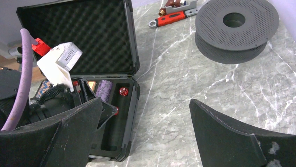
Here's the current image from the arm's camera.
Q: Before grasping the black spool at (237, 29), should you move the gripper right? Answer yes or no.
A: yes
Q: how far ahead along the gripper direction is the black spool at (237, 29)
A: 10.8 inches from the fingertips.
